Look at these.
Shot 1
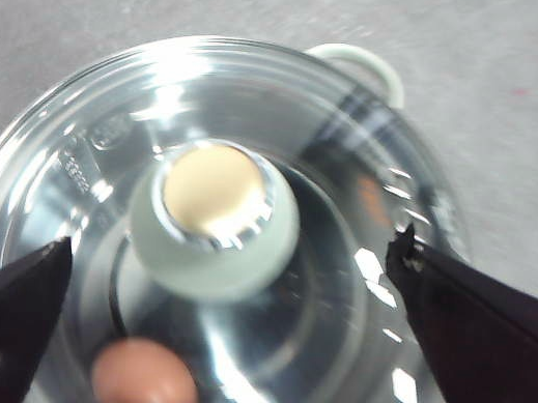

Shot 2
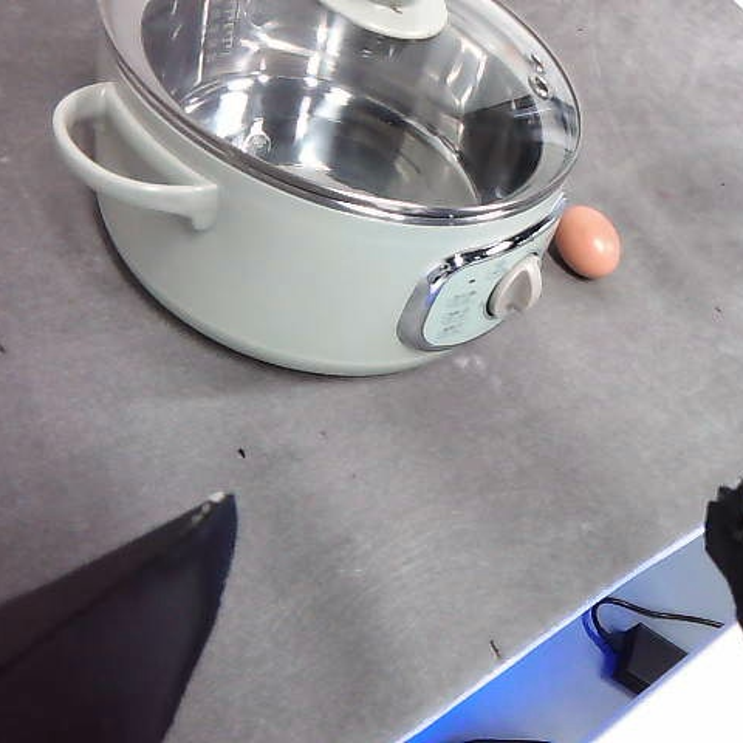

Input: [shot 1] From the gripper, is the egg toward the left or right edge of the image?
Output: left
